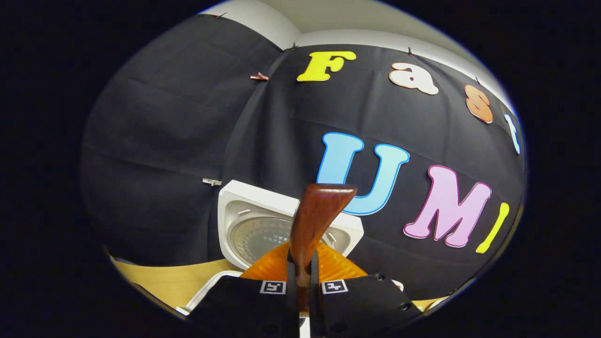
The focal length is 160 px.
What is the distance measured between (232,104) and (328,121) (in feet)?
1.76

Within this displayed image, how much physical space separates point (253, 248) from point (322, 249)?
0.19 metres

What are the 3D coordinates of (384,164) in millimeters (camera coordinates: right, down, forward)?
(299, -18, 477)

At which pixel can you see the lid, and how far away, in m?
(256, 234), 0.228 m

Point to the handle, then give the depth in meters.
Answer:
(316, 220), 0.083 meters

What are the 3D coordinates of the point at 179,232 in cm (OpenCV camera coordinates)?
(-81.4, 47.9, 68.1)

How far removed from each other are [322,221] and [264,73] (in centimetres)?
106.6

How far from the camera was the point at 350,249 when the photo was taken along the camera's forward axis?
8.19 inches

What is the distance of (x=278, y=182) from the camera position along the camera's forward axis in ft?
2.07

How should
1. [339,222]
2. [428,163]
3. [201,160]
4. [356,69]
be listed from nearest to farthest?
[339,222] < [428,163] < [356,69] < [201,160]

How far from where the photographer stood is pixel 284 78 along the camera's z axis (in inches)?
28.22

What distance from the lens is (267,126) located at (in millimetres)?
687

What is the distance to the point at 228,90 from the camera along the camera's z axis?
67.1 centimetres

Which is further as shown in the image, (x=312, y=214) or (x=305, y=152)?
(x=305, y=152)

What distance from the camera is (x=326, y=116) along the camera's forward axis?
1.962 feet

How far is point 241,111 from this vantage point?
772 mm

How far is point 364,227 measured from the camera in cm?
47.1

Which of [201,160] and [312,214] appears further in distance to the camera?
[201,160]

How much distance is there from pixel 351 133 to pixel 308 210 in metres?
0.54
